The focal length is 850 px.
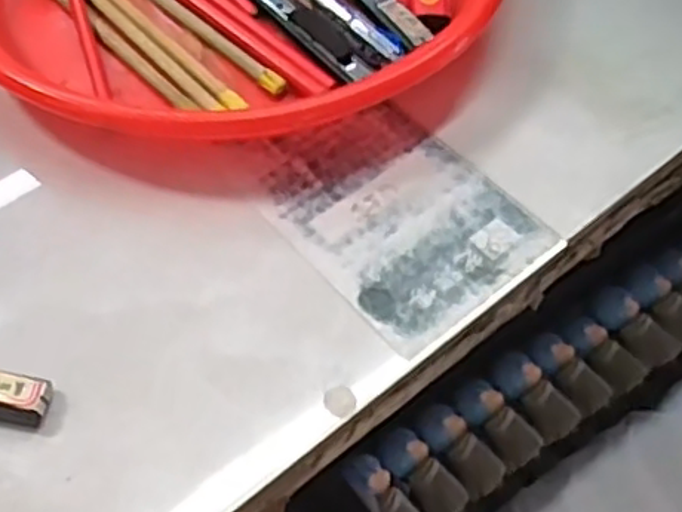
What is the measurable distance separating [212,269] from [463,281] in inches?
3.61

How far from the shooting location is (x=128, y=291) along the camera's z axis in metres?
0.303

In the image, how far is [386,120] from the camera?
0.359 metres

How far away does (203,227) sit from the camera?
320 mm

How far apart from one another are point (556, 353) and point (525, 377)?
0.027 metres

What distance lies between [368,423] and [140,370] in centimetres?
8.0

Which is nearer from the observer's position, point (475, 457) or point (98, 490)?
point (98, 490)

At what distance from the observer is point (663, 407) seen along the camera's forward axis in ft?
1.613

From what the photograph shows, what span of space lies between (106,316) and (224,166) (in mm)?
81

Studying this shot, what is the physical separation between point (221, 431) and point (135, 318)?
0.171 feet

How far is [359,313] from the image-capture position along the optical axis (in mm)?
306

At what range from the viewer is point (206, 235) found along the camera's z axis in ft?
1.045

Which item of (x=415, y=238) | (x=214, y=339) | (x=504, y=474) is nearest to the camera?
(x=214, y=339)

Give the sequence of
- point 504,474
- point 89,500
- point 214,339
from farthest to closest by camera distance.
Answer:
point 504,474 > point 214,339 > point 89,500

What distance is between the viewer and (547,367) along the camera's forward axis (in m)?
0.508

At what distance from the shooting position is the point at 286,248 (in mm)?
320

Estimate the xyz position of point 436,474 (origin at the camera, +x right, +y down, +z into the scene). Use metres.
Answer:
(0.049, 0.114, 0.464)

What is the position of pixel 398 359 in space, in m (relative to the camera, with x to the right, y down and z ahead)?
(0.019, 0.035, 0.298)

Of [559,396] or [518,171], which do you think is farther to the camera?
[559,396]

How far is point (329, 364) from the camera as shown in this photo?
11.60 inches

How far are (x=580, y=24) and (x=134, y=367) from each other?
255 mm

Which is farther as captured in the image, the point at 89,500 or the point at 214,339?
the point at 214,339

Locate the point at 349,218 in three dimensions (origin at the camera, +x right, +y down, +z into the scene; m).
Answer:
(0.002, -0.015, 0.329)
